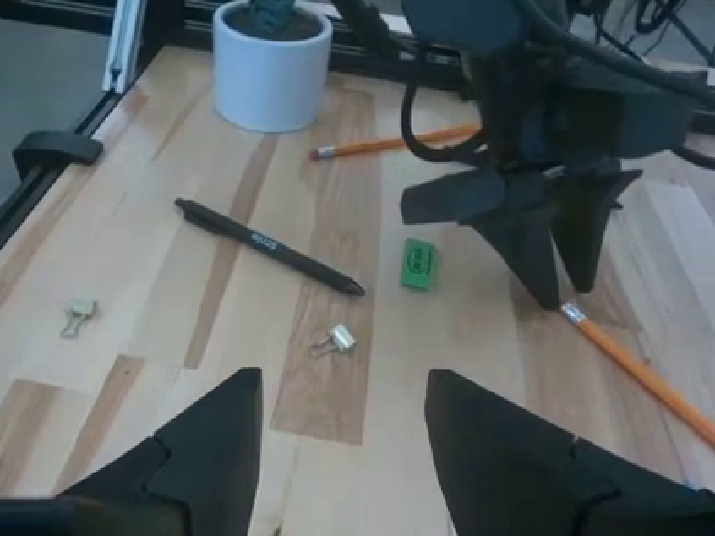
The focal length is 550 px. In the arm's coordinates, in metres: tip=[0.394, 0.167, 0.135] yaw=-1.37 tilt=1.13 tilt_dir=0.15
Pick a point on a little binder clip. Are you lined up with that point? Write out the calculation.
Little binder clip: at (340, 340)
Spot straight below the gripper: below the picture
Offset right in the picture: about 0.032 m
Offset up in the picture: about 0.134 m
Picture right, in the arm's axes = (cos(yaw), sin(yaw)) = (cos(-1.37), sin(-1.37)) = (0.199, -0.980)
Picture up, in the arm's axes = (-sin(yaw), cos(yaw)) = (0.980, 0.199)
Move = offset right * picture right + offset up * picture up = 0.032 * (0.199, -0.980) + 0.134 * (0.980, 0.199) = (0.138, -0.005) m
Goal = tip + move = (0.394, 0.167) + (0.138, -0.005) = (0.532, 0.162) m
Distance to move = sqrt(0.138^2 + (-0.005)^2) = 0.138 m
Lined up (within 0.02 m)? 0.138 >= 0.02, so no
